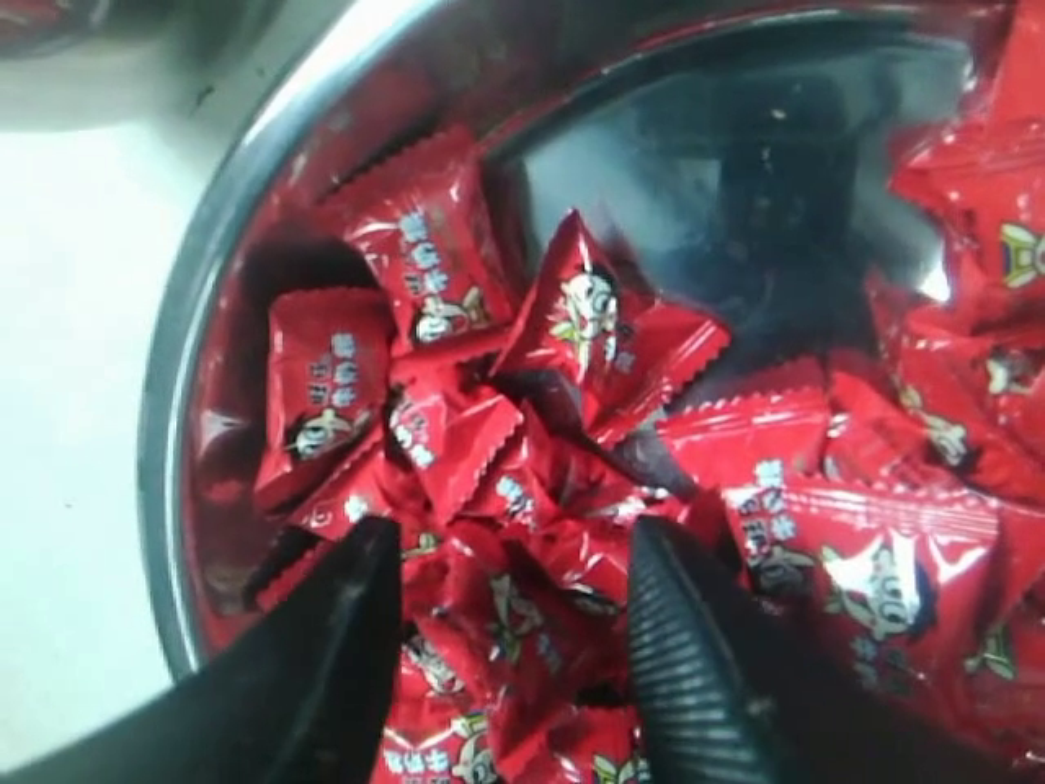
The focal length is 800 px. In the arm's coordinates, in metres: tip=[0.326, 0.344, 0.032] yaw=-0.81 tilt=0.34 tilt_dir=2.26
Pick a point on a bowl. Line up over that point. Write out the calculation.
Bowl: pixel (720, 134)
Spot straight below the gripper: (565, 491)
Error right in the picture ≈ 0.020 m
Error up in the picture ≈ 0.061 m
Picture right, in the arm's axes = (cos(yaw), sin(yaw)) = (cos(-0.81), sin(-0.81)) = (0.689, -0.724)
Picture up, in the arm's axes = (-sin(yaw), cos(yaw)) = (0.724, 0.689)
Move = error right · picture right + error up · picture up = 0.020 · (0.689, -0.724) + 0.061 · (0.724, 0.689) = (0.058, 0.028) m
New position = tip + move = (0.326, 0.344) + (0.058, 0.028) = (0.384, 0.372) m
Distance to move = √(0.058² + 0.028²) = 0.064 m
Lined up already (within 0.02 m)? 0.064 ≥ 0.02, so no
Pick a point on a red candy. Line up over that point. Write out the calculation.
Red candy: pixel (332, 334)
Spot straight below the gripper: (565, 491)
Error right in the picture ≈ -0.042 m
Error up in the picture ≈ 0.026 m
Picture right, in the arm's axes = (cos(yaw), sin(yaw)) = (cos(-0.81), sin(-0.81)) = (0.689, -0.724)
Picture up, in the arm's axes = (-sin(yaw), cos(yaw)) = (0.724, 0.689)
Move = error right · picture right + error up · picture up = -0.042 · (0.689, -0.724) + 0.026 · (0.724, 0.689) = (-0.010, 0.048) m
New position = tip + move = (0.326, 0.344) + (-0.010, 0.048) = (0.316, 0.392) m
Distance to move = √((-0.010)² + 0.048²) = 0.049 m
Lined up already (within 0.02 m)? 0.049 ≥ 0.02, so no
